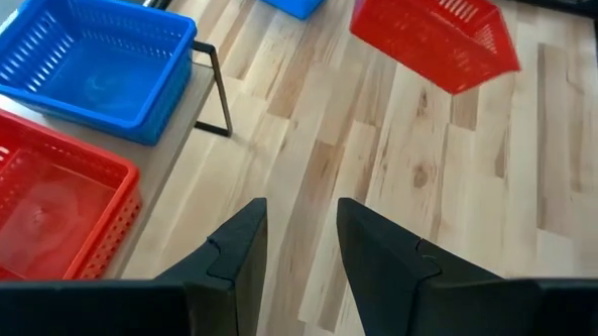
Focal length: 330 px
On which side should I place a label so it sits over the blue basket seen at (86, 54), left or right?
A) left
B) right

A) left

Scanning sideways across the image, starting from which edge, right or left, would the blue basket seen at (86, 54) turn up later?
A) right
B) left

A) right

